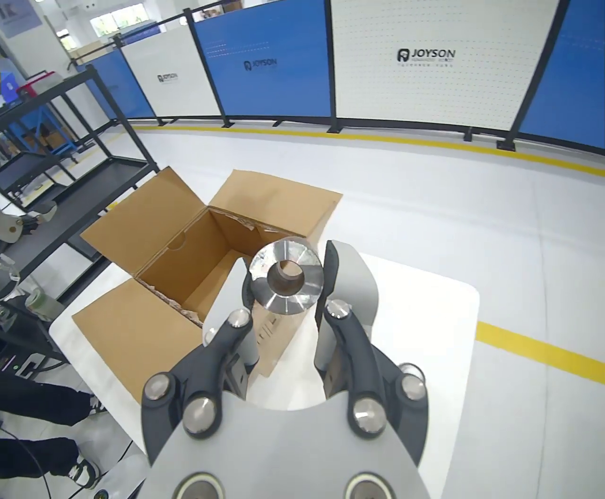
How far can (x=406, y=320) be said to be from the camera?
0.46m

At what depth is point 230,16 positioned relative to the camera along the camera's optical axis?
75.96 inches

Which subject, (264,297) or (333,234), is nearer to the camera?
(264,297)

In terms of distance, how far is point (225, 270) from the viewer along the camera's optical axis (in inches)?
24.28

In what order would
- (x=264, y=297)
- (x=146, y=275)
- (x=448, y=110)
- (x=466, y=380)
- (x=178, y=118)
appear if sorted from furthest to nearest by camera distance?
(x=178, y=118), (x=448, y=110), (x=146, y=275), (x=466, y=380), (x=264, y=297)

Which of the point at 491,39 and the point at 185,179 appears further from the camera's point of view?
the point at 185,179

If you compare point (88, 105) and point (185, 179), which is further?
point (88, 105)

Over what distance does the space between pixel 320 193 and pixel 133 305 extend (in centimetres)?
39.9

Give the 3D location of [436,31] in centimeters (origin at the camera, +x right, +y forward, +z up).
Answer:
(106.3, 143.6, 162.4)

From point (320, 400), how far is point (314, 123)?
2.71m

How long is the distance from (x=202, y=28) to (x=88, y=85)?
2.25 meters

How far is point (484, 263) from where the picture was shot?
113.0cm

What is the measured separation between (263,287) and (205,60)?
10.628 feet

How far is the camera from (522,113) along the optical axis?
1.54 meters

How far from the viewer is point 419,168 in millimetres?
1722

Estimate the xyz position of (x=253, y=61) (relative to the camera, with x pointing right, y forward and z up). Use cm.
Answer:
(-37.0, 217.2, 195.6)

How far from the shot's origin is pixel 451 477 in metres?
0.69

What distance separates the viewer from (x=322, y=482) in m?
0.05

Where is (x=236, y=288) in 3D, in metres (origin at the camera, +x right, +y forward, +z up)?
(-0.025, 0.105, -0.016)

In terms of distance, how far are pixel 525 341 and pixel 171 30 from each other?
380.0cm

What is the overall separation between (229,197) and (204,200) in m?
1.55

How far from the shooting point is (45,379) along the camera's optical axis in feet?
4.09

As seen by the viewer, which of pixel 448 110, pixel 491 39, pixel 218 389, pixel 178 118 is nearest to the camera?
pixel 218 389
